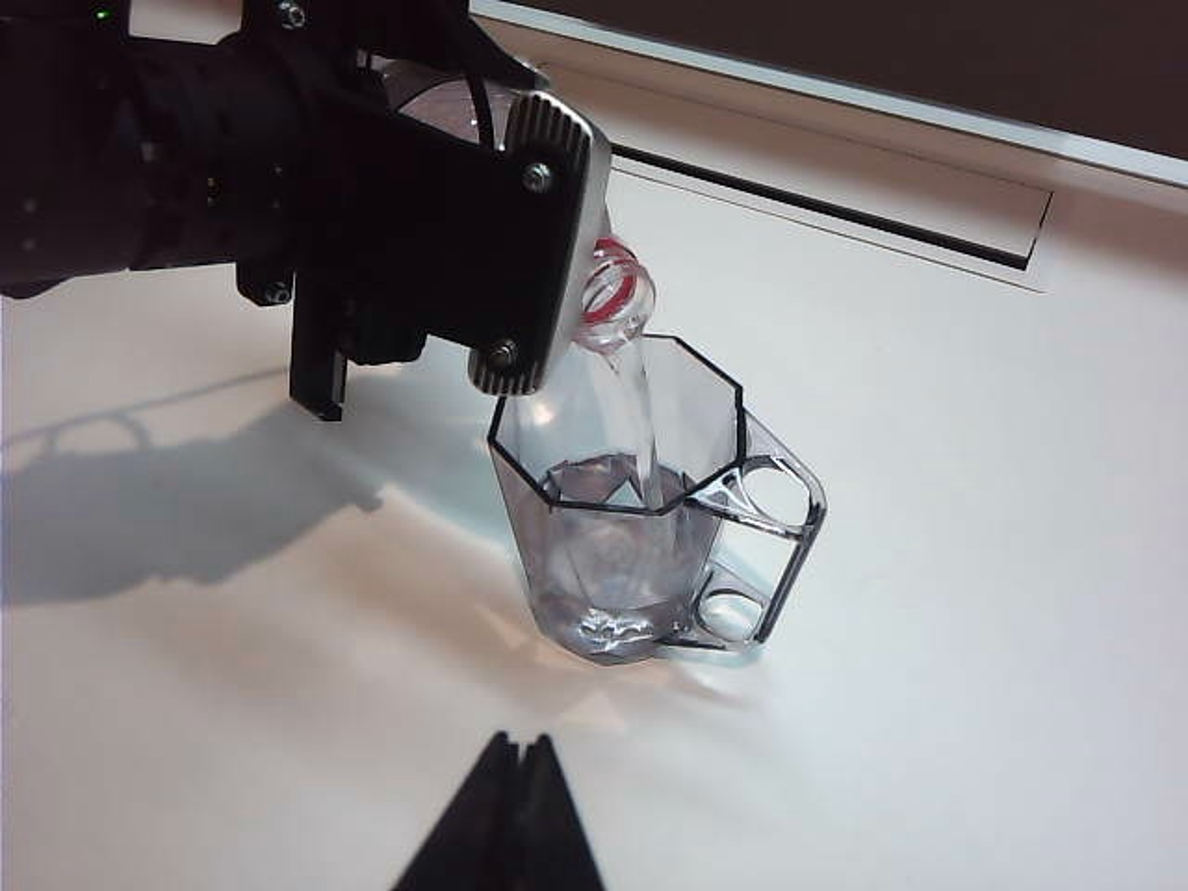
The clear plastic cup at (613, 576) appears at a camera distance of 27 cm.
